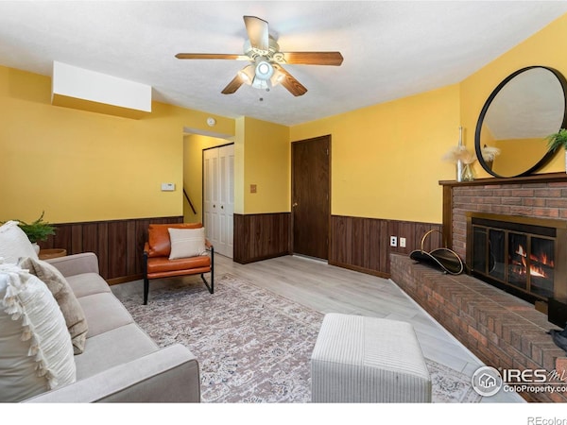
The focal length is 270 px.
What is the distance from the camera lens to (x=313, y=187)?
4.69 m

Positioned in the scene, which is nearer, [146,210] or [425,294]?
[425,294]

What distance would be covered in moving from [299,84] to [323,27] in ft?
1.56

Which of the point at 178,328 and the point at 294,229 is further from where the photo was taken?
the point at 294,229

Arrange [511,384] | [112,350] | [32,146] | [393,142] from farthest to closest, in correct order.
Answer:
[393,142] > [32,146] > [511,384] > [112,350]

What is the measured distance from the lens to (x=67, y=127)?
305 cm

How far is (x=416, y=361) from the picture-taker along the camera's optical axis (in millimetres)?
1154

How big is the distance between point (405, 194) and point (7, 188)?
451 cm

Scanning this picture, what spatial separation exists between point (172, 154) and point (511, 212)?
394 cm

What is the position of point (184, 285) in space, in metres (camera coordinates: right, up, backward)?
(-1.24, -0.92, -3.34)

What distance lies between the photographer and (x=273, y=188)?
4845 millimetres

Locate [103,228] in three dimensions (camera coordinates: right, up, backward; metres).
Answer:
(-2.23, -0.19, -3.32)

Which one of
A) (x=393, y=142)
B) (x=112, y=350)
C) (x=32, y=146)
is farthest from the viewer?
(x=393, y=142)

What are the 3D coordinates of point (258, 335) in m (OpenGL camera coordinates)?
(-0.20, -1.01, -2.17)

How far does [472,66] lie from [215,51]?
2.49 metres

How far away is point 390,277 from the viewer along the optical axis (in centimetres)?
355

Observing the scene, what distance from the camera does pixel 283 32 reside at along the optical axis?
6.84 ft

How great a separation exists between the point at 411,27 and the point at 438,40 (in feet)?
1.11

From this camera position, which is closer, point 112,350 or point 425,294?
point 112,350

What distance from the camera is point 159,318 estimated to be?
2.47 m

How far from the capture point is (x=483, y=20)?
191 centimetres

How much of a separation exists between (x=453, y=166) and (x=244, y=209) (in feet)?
9.85

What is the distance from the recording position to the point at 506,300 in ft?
6.43
